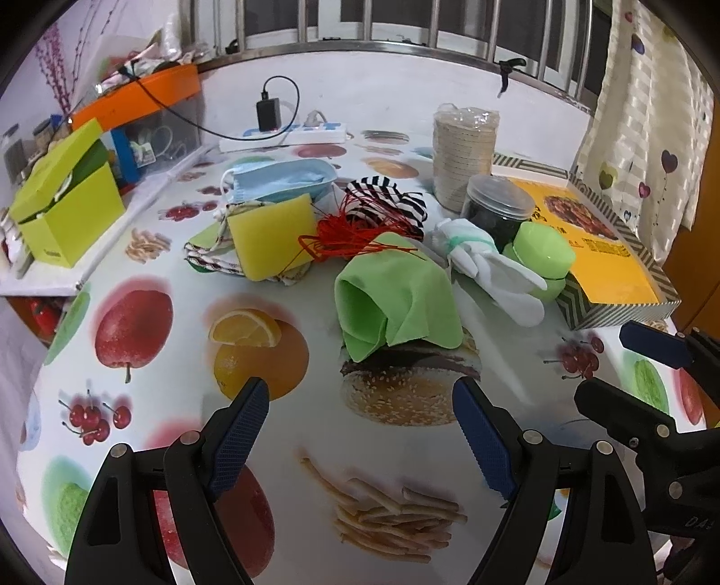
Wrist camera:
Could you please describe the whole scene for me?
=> A table with a cover printed with fruit, fries and a burger holds a cluster of household items, including a yellow sponge, a green cloth, red stringy material, a blue face mask and a jar with a grey lid. Black gripper jaws reach in from the bottom and right edges. Behind the table are a white wall, a barred window and a pale patterned curtain, with a green box and other items off to the left.
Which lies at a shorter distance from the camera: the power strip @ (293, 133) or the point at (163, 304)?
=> The point at (163, 304)
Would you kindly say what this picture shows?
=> It shows an assortment of household items on a table with a food-print cover, with black gripper jaws in the foreground.
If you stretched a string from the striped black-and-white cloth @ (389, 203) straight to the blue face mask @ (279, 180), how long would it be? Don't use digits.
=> Nine centimetres
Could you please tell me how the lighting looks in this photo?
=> The table is brightly lit, with some glare on its shiny surface.
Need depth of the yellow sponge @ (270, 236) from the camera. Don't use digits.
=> Seventeen centimetres
